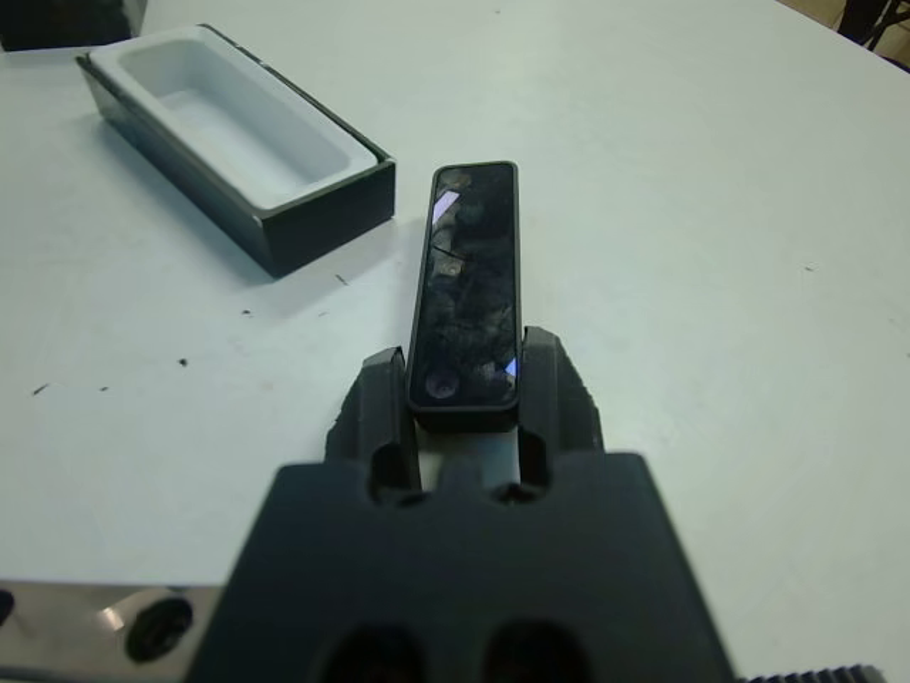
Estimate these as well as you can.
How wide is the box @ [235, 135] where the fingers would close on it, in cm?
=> 5.1cm.
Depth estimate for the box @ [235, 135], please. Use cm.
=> 14.8cm.
